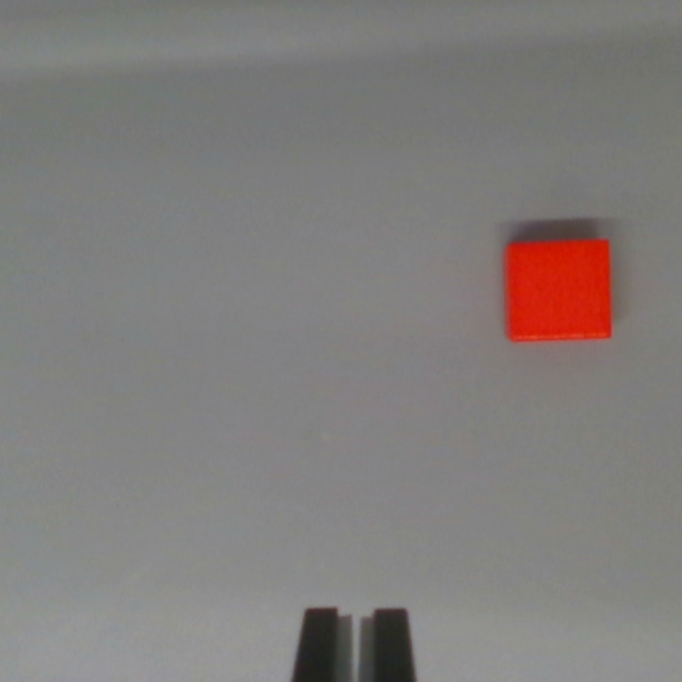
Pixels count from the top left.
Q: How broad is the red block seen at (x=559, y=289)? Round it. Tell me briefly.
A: 5 cm, roughly.
